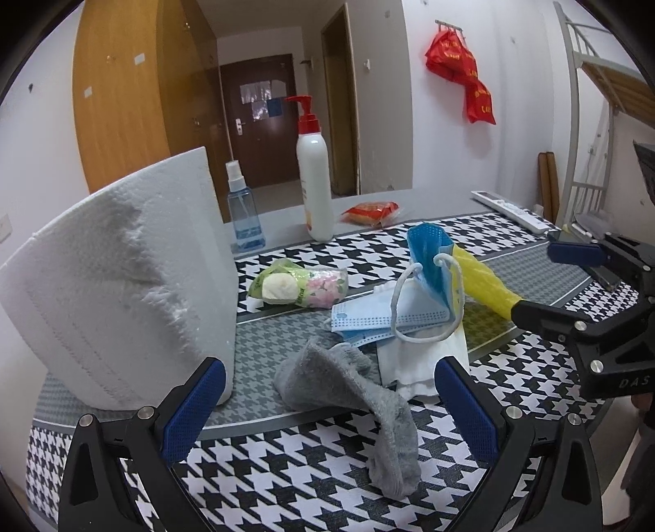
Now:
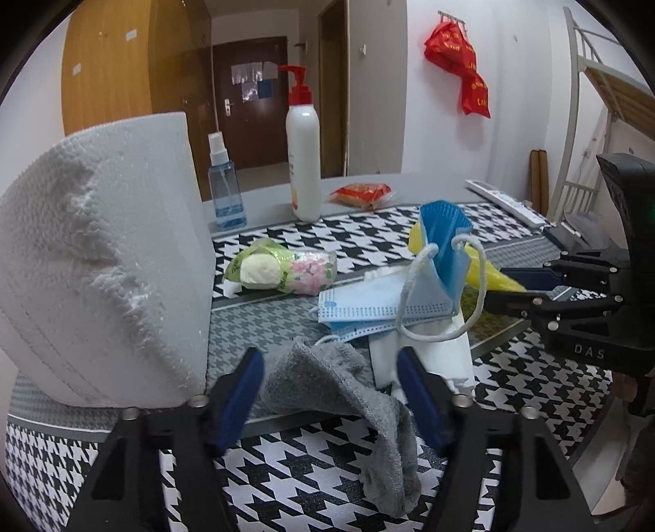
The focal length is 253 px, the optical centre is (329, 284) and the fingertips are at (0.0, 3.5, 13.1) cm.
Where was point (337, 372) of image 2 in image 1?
[345, 369]
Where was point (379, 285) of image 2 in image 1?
[385, 297]
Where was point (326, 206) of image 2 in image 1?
[338, 225]
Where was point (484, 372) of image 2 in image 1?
[483, 372]
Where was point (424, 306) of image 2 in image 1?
[425, 315]
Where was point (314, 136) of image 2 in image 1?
[323, 161]
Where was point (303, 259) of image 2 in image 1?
[317, 276]
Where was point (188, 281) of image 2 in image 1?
[217, 298]
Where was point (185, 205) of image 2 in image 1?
[211, 230]
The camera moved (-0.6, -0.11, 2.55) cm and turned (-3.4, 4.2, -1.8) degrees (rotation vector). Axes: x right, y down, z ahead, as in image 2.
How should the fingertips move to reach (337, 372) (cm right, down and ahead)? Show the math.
Match in image 1: (345, 369)
Lens distortion: small
Without the rotation = (345, 369) rotated by (3.4, -4.2, 1.8) degrees = (324, 353)
Disparity in y = 353 − 372 = -19 px
Pixels from centre = 353 − 284 = 69 px
Depth = (focal length × move down − pixels from centre × move ahead) / disparity = (253 × (-0.11) − 69 × 2.55) / (-19) = (-27.83 − 175.95) / (-19) = -203.78 / (-19) = 10.7 cm
Right of the camera ≈ 0.3 cm
Down from the camera ≈ 3.9 cm
Offset = (right, down, depth) − fingertips = (0.3, 3.9, 10.7) − (0.0, 3.5, 13.1) = (0.3, 0.4, -2.4) cm
Between the fingers? yes
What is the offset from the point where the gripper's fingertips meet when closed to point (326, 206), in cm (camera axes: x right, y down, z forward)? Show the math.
Match in image 1: (338, 225)
Lens distortion: small
Without the rotation = (338, 225) rotated by (3.4, -4.2, 1.8) degrees = (322, 209)
Disparity in x = 322 − 326 = -4 px, too small to triangulate
Estimated depth ≈ 35.3 cm
Right of the camera ≈ -0.4 cm
Down from the camera ≈ -11.4 cm
Offset = (right, down, depth) − fingertips = (-0.4, -11.4, 35.3) − (0.0, 3.5, 13.1) = (-0.4, -14.9, 22.2) cm
Between the fingers? no
